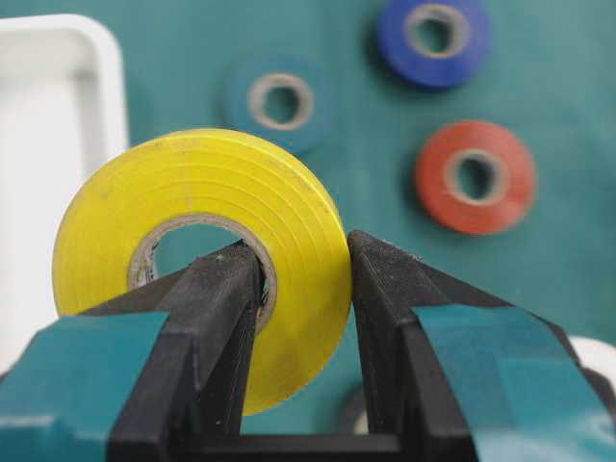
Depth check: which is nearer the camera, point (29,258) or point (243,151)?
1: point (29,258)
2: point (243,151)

2

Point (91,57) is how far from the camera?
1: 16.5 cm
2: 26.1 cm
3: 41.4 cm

3

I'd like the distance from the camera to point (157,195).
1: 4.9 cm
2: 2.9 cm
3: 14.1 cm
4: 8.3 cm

3

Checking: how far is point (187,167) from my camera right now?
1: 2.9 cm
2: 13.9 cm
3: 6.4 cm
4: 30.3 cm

2

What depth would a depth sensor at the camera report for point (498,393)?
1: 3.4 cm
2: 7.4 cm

2

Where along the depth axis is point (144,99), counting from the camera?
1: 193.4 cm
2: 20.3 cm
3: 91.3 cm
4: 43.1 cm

4

